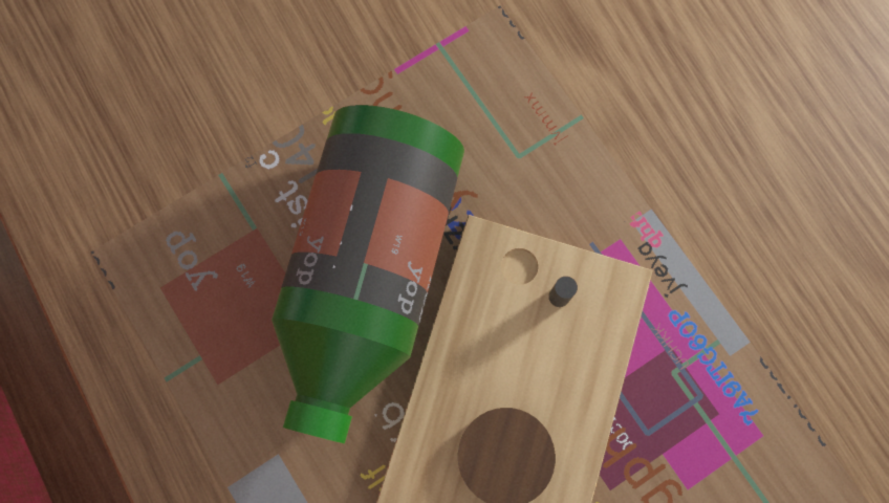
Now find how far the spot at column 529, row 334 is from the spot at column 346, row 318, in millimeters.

104 mm

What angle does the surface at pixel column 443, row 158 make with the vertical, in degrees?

37°

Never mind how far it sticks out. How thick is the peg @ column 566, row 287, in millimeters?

11 mm

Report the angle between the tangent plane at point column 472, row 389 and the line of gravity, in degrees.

90°

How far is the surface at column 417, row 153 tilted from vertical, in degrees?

64°

